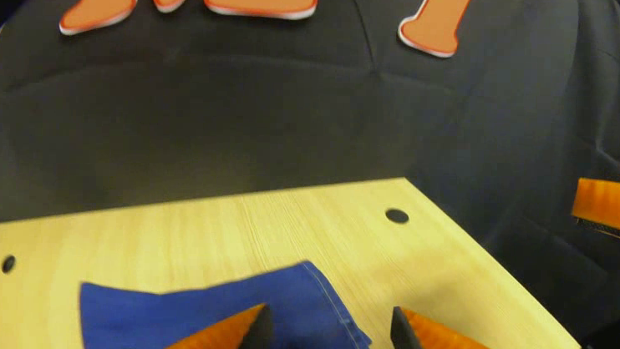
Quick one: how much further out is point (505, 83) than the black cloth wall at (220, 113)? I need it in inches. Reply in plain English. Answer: Something like 4.4 inches.
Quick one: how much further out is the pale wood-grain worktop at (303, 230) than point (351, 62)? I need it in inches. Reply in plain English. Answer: Something like 5.0 inches.
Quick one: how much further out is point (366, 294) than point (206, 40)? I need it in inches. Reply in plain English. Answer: Something like 3.1 inches.
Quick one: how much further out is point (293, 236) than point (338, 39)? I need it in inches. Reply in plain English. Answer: Something like 5.4 inches.
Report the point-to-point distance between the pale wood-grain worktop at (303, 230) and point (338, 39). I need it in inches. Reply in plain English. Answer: Around 15.9 inches.
